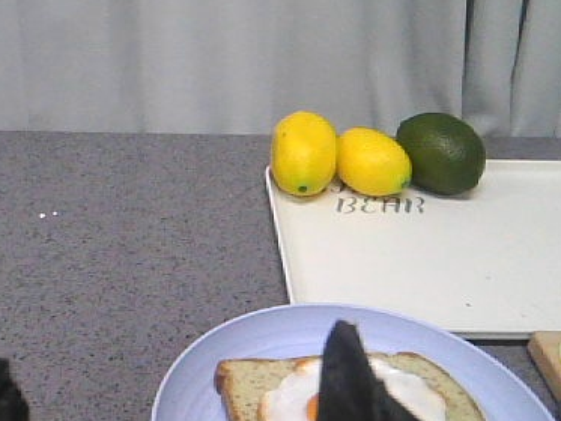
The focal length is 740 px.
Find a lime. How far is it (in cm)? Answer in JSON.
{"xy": [447, 151], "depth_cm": 65.9}
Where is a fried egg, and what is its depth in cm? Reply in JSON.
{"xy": [291, 406], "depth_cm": 41.8}
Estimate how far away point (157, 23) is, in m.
0.74
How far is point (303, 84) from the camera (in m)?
0.79
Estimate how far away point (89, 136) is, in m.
0.80
